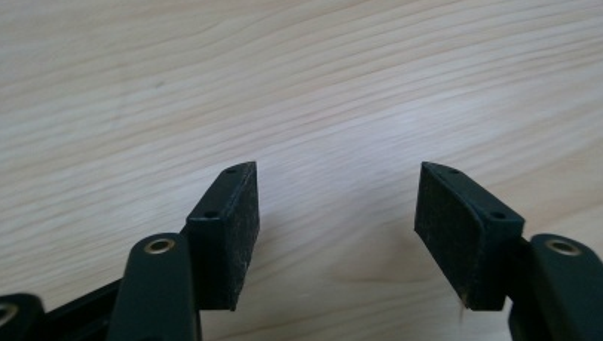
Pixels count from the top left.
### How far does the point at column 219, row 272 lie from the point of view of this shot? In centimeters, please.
8.1

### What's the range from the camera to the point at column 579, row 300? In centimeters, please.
5.6

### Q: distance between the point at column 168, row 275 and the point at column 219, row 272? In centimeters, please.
1.8

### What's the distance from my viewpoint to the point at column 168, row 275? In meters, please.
0.065

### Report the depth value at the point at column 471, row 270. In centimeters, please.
7.9

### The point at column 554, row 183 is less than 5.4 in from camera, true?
No

